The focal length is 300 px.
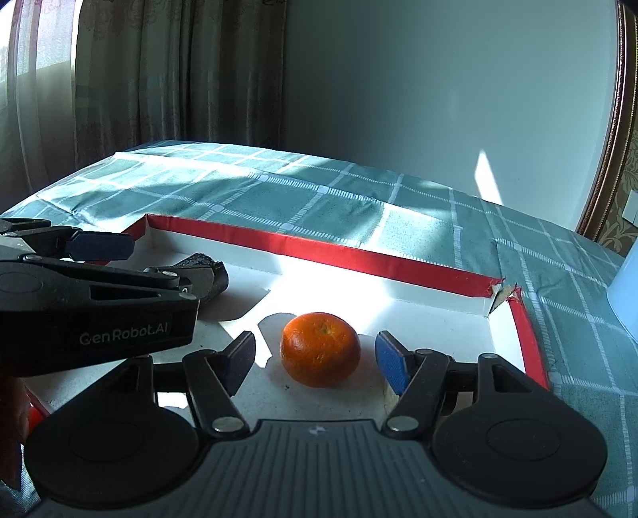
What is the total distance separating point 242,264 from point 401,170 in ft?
2.953

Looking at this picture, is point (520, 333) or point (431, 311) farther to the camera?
point (431, 311)

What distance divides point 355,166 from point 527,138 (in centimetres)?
63.3

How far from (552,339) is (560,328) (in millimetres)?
25

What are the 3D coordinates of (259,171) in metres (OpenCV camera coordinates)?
(-0.083, -0.137, 0.416)

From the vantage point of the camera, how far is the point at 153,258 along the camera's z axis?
24.0 cm

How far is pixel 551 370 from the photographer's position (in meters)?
0.168

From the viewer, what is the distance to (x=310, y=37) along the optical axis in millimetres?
928

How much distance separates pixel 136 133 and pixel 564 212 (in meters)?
1.355

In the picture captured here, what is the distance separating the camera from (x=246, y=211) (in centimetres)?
32.9

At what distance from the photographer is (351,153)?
3.540 feet

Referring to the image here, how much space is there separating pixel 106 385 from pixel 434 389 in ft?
0.295

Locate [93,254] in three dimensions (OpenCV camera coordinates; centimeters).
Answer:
(-14.0, -0.7, 15.0)

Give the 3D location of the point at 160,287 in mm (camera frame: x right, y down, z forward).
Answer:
(-62, 9, 107)

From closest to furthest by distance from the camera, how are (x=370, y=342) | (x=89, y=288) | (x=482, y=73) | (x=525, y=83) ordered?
(x=89, y=288), (x=370, y=342), (x=525, y=83), (x=482, y=73)

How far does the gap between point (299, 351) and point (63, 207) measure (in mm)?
421

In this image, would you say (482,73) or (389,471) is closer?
(389,471)

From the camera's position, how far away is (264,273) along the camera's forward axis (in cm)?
23.4

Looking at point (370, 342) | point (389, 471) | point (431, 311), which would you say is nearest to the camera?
point (389, 471)

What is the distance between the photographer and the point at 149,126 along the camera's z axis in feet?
2.407

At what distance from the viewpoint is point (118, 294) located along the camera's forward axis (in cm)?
8.1

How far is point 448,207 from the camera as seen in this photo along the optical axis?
1.308 feet

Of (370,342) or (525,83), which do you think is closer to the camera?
(370,342)
